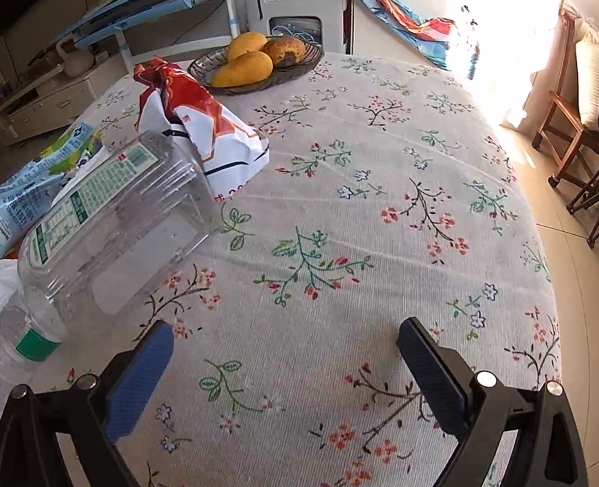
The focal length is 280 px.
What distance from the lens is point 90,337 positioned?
117mm

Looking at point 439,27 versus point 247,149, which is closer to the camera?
point 247,149

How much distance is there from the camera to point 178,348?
0.381 ft

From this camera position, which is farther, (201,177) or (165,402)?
(201,177)

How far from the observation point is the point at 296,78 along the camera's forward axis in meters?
0.25

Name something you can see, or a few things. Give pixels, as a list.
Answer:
- blue carton (28, 195)
- wooden chair (577, 122)
- clear plastic bottle (114, 222)

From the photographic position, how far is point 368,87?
0.24 meters

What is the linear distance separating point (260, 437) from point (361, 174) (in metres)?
0.15

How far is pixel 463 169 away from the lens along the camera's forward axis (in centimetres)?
16.8

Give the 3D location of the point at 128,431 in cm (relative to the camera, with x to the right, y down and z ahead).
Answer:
(-5.2, 5.8, 5.9)

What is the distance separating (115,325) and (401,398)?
0.14m

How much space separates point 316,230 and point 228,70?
19.6cm

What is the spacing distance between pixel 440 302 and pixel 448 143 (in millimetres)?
133

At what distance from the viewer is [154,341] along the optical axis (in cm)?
8.9

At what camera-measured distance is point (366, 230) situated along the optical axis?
5.79 inches

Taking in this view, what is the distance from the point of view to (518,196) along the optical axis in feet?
0.50

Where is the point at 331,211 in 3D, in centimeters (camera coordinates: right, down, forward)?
(1.8, -1.8, 15.5)

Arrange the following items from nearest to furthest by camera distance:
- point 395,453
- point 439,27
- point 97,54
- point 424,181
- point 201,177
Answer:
point 395,453, point 201,177, point 424,181, point 439,27, point 97,54
